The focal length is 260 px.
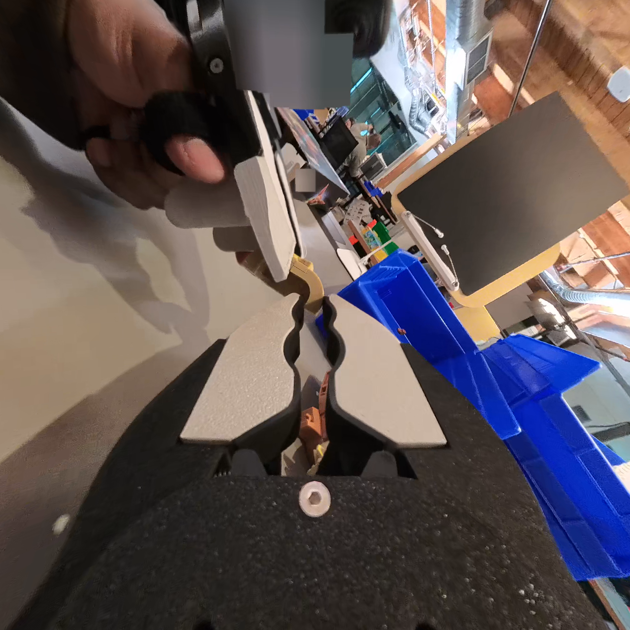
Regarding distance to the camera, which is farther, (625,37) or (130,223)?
(625,37)

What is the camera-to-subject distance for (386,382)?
0.080 metres

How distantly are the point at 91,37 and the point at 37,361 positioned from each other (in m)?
0.145

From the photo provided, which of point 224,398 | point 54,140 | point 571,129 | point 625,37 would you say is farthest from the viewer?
point 625,37

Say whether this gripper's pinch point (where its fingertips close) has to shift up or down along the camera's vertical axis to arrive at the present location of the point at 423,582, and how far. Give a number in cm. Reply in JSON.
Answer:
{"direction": "down", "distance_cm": 5.0}

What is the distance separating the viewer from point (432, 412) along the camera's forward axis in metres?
0.071

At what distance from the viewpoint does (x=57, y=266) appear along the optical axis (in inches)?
5.49

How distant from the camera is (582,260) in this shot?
193.90 inches

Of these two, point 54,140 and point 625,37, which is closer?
point 54,140

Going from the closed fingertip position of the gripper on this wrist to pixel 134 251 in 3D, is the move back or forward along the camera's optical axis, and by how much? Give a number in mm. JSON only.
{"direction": "forward", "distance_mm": 37}

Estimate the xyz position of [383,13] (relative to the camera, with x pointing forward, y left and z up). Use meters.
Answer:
(0.138, -0.035, 0.157)

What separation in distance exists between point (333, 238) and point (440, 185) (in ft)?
0.865

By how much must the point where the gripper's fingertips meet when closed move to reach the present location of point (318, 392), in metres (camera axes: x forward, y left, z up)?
(0.114, -0.004, -0.085)

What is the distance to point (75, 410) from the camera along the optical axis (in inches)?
4.54

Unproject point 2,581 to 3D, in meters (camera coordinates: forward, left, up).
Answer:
(0.081, 0.096, -0.082)

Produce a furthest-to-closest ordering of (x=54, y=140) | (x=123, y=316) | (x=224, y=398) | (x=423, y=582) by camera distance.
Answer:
(x=54, y=140), (x=123, y=316), (x=224, y=398), (x=423, y=582)

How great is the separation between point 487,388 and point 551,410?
6.6 cm

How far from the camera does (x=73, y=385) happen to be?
119 mm

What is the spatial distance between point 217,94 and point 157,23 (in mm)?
47

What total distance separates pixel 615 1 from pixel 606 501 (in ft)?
13.645

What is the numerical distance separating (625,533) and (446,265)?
46.5 cm

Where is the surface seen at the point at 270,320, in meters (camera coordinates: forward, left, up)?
(0.106, 0.018, -0.002)

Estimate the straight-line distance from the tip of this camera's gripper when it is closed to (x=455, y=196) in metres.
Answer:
0.605

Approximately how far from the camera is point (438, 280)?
211.4cm

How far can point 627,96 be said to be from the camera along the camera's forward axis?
2.308 m

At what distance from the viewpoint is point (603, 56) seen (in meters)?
2.379

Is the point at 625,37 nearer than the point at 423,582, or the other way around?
the point at 423,582
